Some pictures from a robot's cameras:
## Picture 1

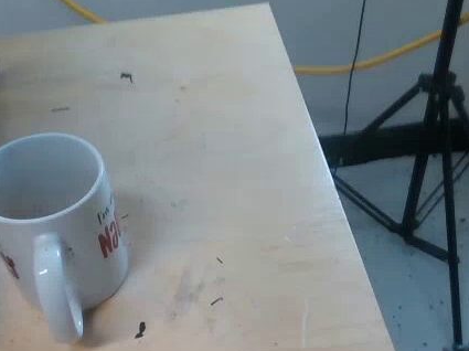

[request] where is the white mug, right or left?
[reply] Left.
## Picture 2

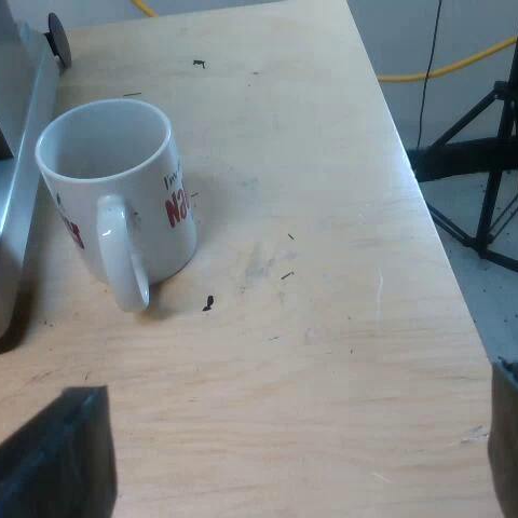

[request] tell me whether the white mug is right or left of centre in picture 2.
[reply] Left.
